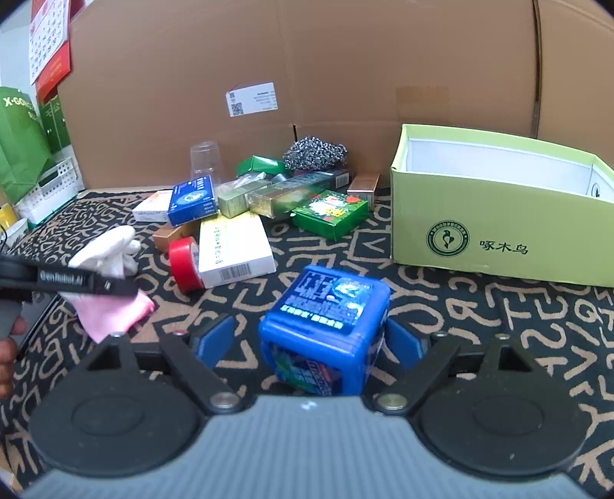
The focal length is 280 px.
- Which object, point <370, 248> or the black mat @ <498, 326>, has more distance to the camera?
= point <370, 248>
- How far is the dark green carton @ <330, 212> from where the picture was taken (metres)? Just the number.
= 0.286
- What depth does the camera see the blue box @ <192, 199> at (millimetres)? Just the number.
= 298
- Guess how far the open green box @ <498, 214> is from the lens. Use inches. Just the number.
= 6.8
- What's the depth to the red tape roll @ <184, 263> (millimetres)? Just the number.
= 207
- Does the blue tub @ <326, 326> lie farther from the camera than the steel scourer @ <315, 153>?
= No
